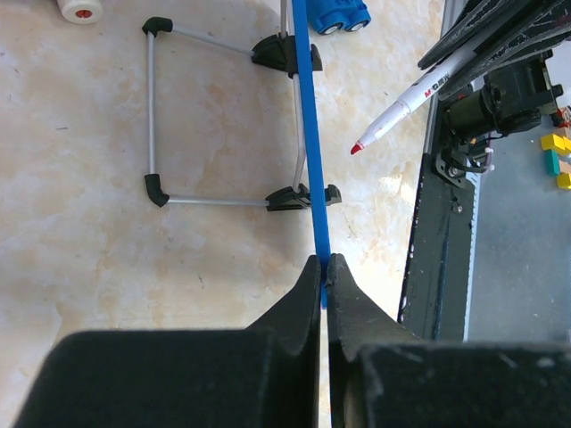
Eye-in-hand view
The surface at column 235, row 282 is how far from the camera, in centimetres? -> Maybe 33.0 centimetres.
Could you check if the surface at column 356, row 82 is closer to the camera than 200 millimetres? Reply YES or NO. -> NO
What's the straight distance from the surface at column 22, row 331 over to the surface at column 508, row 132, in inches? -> It's about 20.8 inches.
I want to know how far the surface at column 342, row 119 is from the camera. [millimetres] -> Its depth is about 437 millimetres.
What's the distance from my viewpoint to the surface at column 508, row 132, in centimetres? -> It's about 46.9 centimetres away.
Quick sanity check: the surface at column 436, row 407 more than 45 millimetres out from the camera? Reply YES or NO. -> NO
